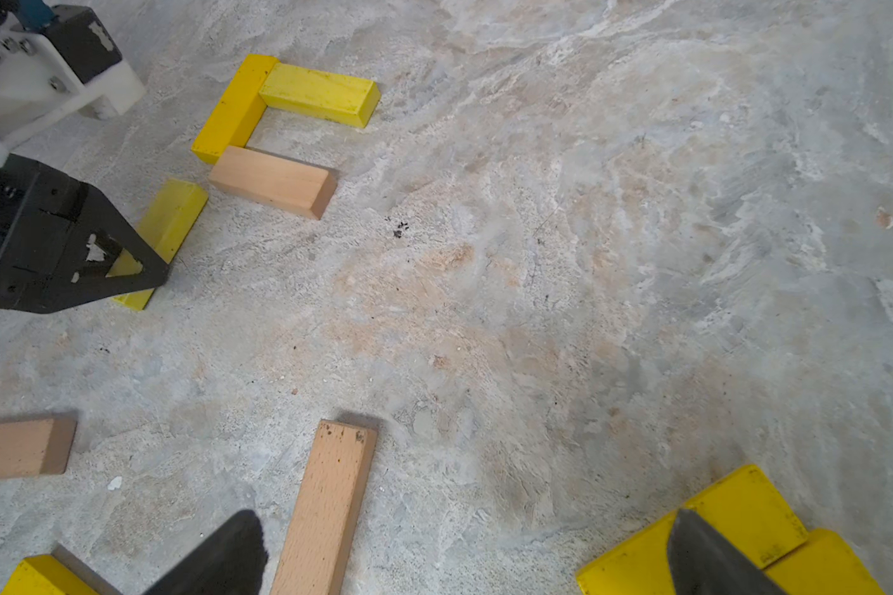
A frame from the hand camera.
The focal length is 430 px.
In image space, the end effector points at the yellow bar at <234, 118> after moving up.
In the wrist view, the vertical jog that puts the tool tip in line with the yellow block at <306, 92> is 7 centimeters up.
Measured along the approach axis, the fingertips are short of the yellow bar at <234, 118> by 27 centimeters.
Along the tool axis, the yellow block at <306, 92> sits beyond the tool tip by 28 centimeters.
The side offset from the fingertips to the yellow block at <306, 92> works out to 12 centimeters left.
The lateral shift required before the jaws line up with the yellow bar at <234, 118> is 17 centimeters left.
